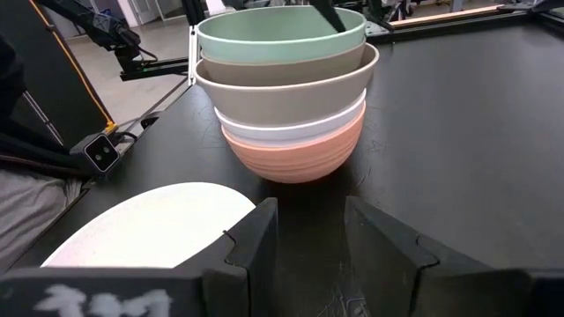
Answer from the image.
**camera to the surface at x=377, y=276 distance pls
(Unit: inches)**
Estimated at 3.0 inches.

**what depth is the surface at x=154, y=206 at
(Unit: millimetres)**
Close to 217 millimetres.

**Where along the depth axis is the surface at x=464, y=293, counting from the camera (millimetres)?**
It's 45 millimetres away.

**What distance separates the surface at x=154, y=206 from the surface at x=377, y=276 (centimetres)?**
Just about 18.8 centimetres.

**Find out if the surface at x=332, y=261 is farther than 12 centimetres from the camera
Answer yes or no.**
yes

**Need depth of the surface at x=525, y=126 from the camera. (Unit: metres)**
Looks like 0.250 metres.

